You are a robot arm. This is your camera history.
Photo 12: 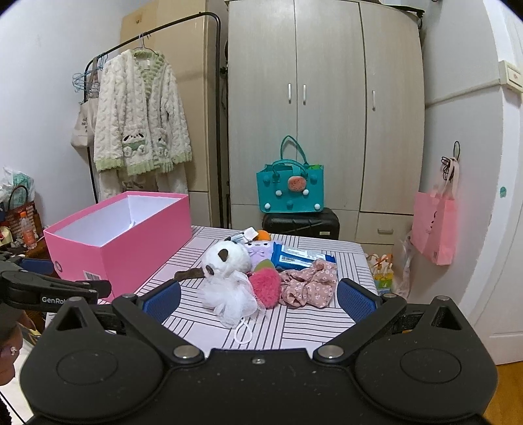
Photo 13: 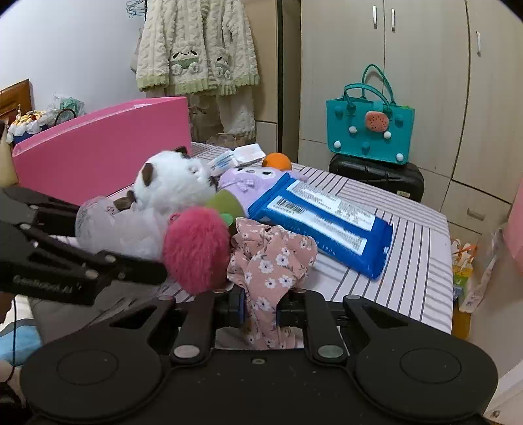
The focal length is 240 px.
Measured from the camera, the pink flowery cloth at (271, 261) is 10.9 cm away.
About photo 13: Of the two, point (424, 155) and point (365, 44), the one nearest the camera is point (365, 44).
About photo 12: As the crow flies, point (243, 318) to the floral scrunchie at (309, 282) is 11.4 cm.
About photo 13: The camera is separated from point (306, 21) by 72.4 cm.
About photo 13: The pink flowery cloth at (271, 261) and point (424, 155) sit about 97.9 cm from each other.
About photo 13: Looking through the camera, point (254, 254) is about 12.4 cm away.
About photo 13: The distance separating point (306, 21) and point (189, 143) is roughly 84.1 cm.
